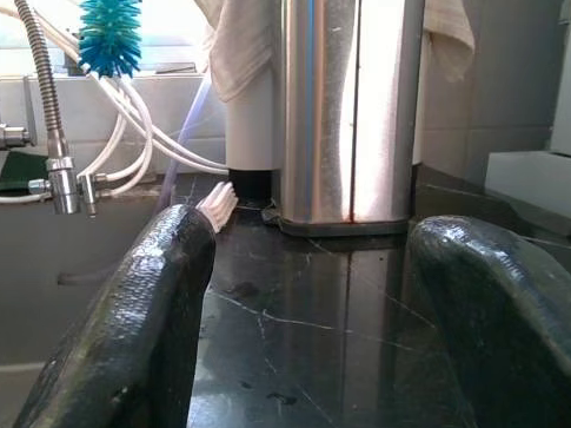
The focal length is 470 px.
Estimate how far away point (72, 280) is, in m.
0.552
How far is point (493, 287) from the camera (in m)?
0.070
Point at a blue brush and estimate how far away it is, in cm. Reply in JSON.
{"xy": [111, 40], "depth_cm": 41.0}
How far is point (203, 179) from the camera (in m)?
0.527
